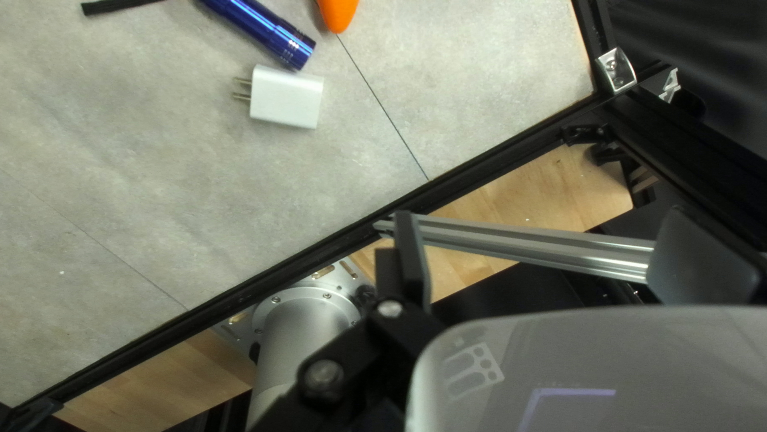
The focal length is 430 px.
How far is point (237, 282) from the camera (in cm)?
45.8
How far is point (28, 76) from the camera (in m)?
0.327
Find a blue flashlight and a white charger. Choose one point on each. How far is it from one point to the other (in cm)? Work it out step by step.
Blue flashlight: at (275, 38), depth ≈ 30.6 cm
White charger: at (283, 98), depth ≈ 32.5 cm
Difference in the image plane ≈ 3.7 cm
Depth difference = 32.5 - 30.6 = 1.9 cm
Distance = √(difference in the image plane² + depth difference²) = √(3.7² + 1.9²) = 4.2 cm
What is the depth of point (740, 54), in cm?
34.3
